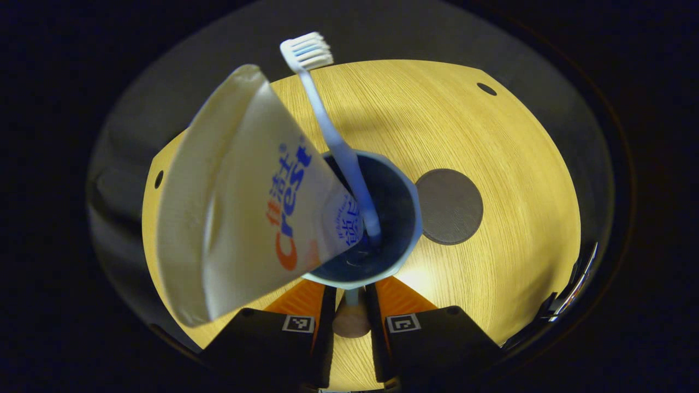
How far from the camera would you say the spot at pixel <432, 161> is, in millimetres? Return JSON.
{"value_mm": 246}
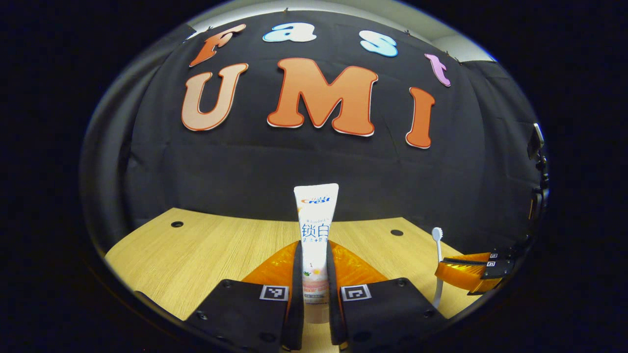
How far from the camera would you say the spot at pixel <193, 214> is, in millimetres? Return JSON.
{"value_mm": 502}
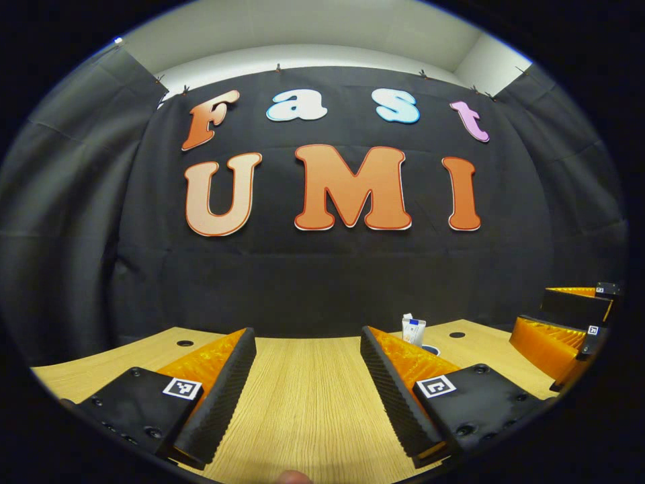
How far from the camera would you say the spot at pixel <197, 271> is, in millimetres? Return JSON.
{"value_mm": 665}
